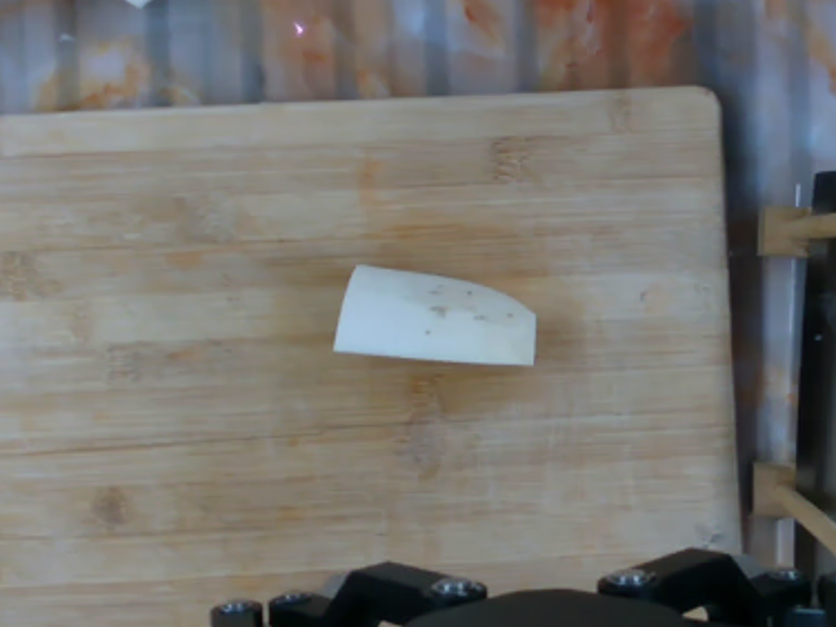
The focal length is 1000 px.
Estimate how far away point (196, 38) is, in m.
0.443
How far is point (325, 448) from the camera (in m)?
0.429
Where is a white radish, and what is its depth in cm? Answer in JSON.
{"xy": [416, 316], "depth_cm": 39.8}
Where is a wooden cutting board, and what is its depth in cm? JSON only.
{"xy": [203, 463], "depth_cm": 42.8}
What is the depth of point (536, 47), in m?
0.446
